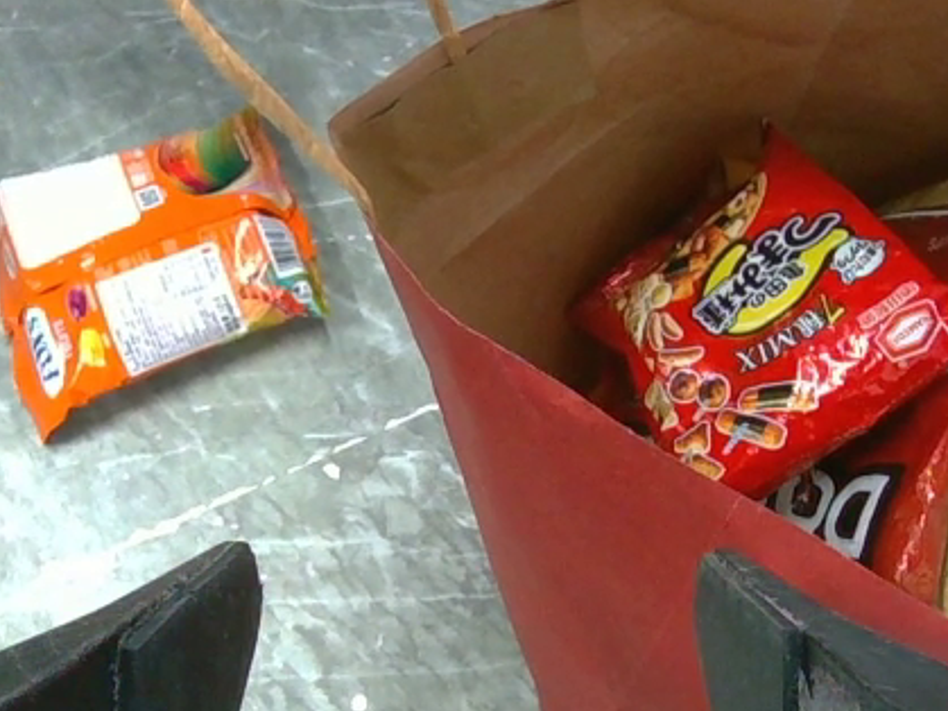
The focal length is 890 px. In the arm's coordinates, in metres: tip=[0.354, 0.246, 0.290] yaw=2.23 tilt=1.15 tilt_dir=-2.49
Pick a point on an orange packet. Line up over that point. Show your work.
Orange packet: at (168, 247)
Going straight down, the gripper lands at: (498, 646)
Error right in the image: about -0.162 m
Error up in the image: about 0.188 m
Image right, in the arm's axes = (cos(yaw), sin(yaw)) = (cos(2.23), sin(2.23)) = (-0.612, 0.790)
Image up, in the arm's axes = (-sin(yaw), cos(yaw)) = (-0.790, -0.612)
Move = error right * image right + error up * image up = -0.162 * (-0.612, 0.790) + 0.188 * (-0.790, -0.612) = (-0.049, -0.243) m
Target = tip + move = (0.354, 0.246) + (-0.049, -0.243) = (0.305, 0.003) m
Distance to move = sqrt((-0.049)^2 + (-0.243)^2) = 0.248 m
Lined up before moving (within 0.02 m)? 0.248 >= 0.02, so no
